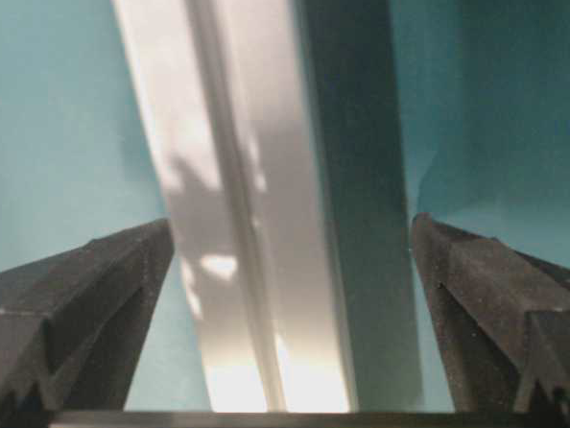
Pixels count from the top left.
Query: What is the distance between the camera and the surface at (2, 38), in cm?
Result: 15.3
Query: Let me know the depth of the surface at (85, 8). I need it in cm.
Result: 15.0
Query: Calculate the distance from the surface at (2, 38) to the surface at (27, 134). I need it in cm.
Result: 2.5
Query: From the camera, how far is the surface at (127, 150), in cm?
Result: 16.4
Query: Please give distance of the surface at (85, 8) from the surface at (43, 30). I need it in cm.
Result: 1.2
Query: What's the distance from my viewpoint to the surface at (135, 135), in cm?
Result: 16.3
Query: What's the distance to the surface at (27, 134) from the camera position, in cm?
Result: 16.3
